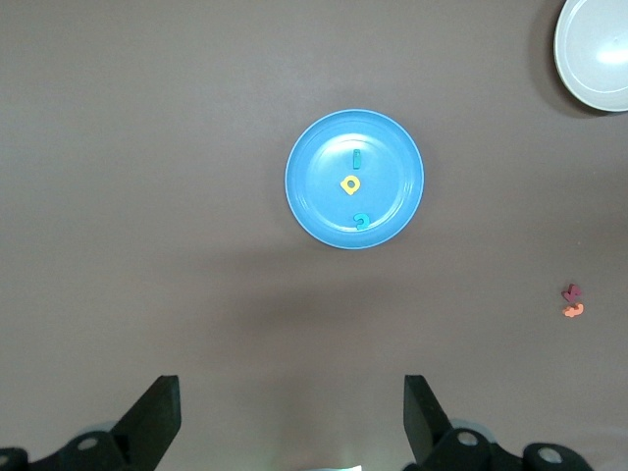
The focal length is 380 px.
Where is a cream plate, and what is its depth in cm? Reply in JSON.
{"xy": [588, 59], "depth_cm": 53.4}
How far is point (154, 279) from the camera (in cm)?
58.0
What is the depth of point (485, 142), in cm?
55.8
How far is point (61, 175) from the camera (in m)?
0.545
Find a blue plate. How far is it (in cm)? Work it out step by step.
Pixel: (308, 196)
Endpoints: (285, 179), (424, 179)
Apparent size = 424 - 285 = 139 px
Real size: about 19.8 cm
Depth = focal length * real size / apparent size = 380 * 19.8 / 139 = 54.1 cm
